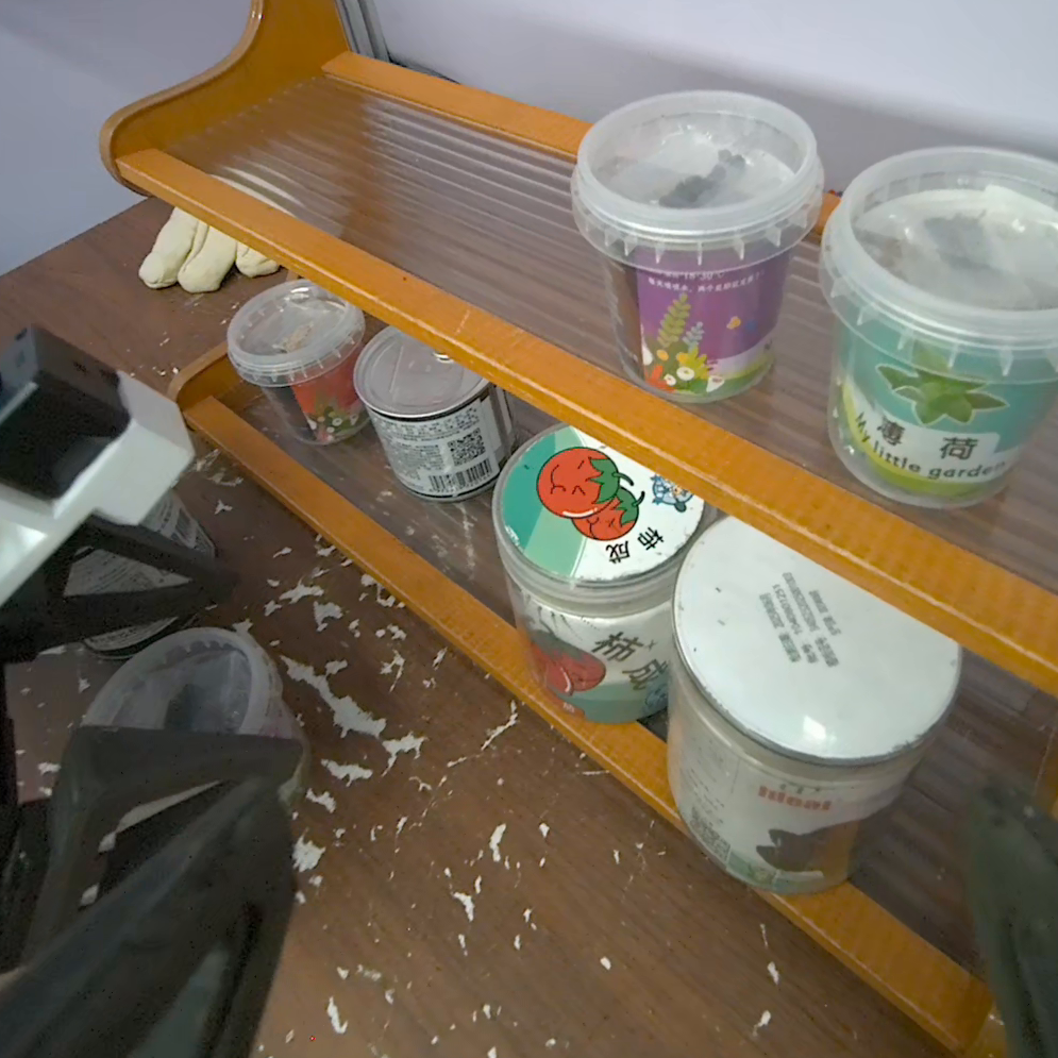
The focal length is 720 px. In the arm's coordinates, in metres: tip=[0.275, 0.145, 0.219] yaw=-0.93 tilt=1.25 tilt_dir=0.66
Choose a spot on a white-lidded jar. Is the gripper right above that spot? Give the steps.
White-lidded jar: pixel (702, 179)
Spot straight below the gripper: (659, 1054)
Error right in the image ≈ 0.022 m
Error up in the image ≈ 0.152 m
Image right, in the arm's axes = (cos(yaw), sin(yaw)) = (cos(-0.93), sin(-0.93)) = (0.598, -0.802)
Image up, in the arm's axes = (-sin(yaw), cos(yaw)) = (0.802, 0.598)
Move = error right × image right + error up × image up = 0.022 × (0.598, -0.802) + 0.152 × (0.802, 0.598) = (0.135, 0.073) m
New position = tip + move = (0.275, 0.145) + (0.135, 0.073) = (0.410, 0.218) m
Distance to move = √(0.135² + 0.073²) = 0.153 m
Lined up (within 0.02 m)? 0.153 ≥ 0.02, so no
